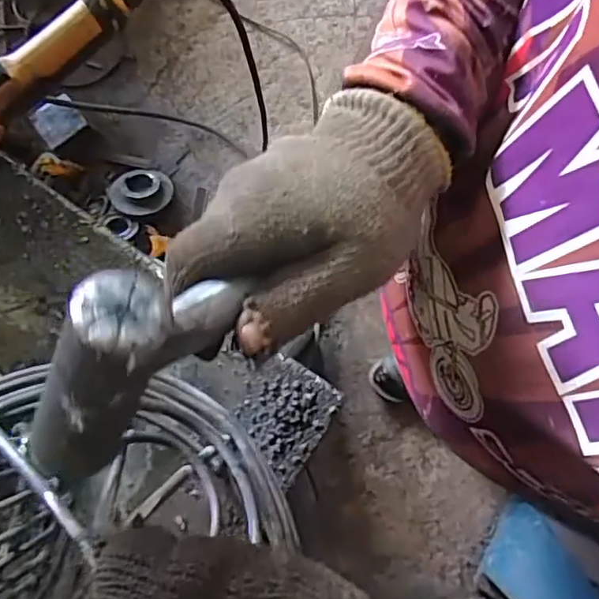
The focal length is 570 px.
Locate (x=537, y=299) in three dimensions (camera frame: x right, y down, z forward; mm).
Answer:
(107, -3, 256)

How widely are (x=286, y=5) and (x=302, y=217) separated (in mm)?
1264

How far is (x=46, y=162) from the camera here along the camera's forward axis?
120.2 cm

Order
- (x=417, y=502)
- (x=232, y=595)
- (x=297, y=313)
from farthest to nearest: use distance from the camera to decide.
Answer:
(x=417, y=502), (x=297, y=313), (x=232, y=595)

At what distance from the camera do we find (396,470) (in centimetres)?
130.8

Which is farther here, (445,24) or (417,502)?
(417,502)

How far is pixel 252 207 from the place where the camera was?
22.6 cm

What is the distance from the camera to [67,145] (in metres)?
1.223

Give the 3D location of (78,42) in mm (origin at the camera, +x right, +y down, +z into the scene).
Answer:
(-159, -186, 383)

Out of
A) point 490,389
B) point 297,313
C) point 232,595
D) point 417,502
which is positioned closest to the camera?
point 232,595

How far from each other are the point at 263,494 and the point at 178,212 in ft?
3.502

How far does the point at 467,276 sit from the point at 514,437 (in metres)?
0.079

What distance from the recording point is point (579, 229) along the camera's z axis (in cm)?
23.1

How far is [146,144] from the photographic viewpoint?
4.251ft

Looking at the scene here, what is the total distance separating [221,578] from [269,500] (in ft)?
0.255

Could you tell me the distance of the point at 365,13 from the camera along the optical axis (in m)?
1.264

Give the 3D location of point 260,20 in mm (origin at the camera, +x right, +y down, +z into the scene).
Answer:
(-94, -685, 1277)

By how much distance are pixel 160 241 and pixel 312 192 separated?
99.8 cm

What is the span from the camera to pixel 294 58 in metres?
1.295

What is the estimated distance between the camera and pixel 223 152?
131.0cm

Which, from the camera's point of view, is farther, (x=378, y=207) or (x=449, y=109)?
(x=449, y=109)

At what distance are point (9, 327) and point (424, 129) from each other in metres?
0.341
